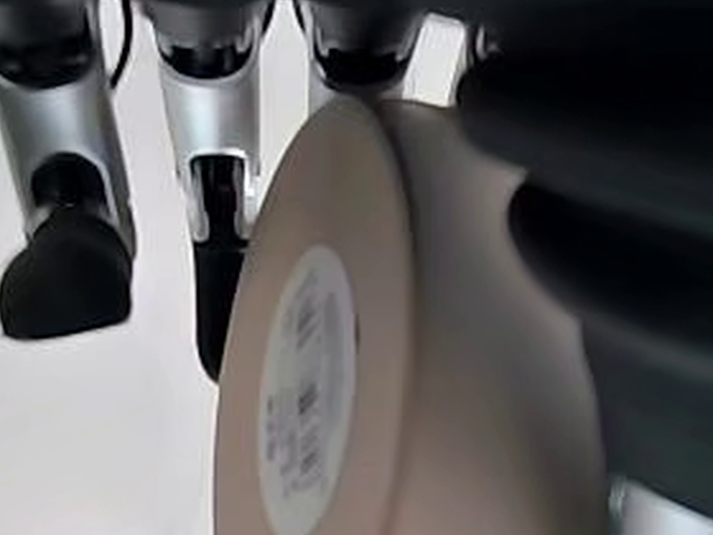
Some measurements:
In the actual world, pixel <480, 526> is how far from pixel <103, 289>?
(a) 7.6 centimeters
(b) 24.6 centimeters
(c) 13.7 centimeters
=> (a)
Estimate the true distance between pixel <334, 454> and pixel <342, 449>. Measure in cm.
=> 0.2 centimeters
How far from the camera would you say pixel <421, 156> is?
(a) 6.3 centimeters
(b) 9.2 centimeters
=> (b)
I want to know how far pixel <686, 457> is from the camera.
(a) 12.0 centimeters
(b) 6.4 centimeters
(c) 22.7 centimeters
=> (b)
